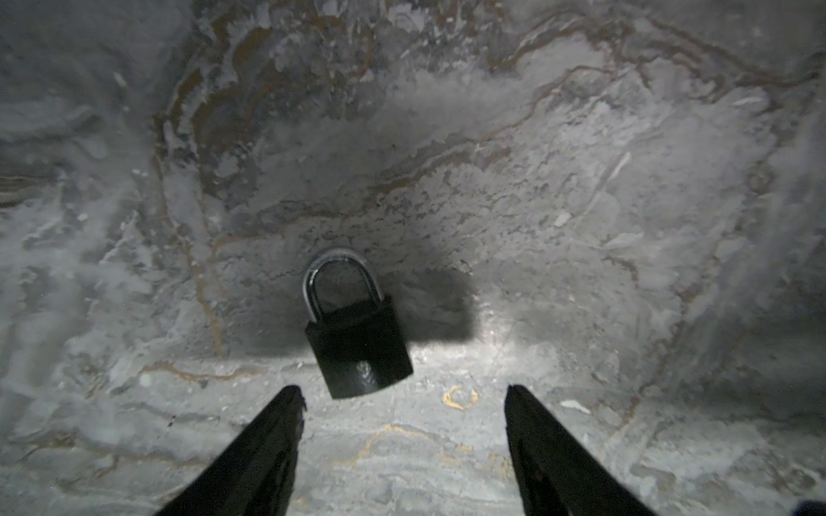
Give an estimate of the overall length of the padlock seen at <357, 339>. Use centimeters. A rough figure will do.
5 cm
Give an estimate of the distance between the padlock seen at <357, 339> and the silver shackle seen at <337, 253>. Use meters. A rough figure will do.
0.03 m
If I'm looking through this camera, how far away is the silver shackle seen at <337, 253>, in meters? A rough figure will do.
0.10 m
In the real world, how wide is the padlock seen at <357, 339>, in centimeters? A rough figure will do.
3 cm
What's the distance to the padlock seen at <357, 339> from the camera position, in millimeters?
98 mm
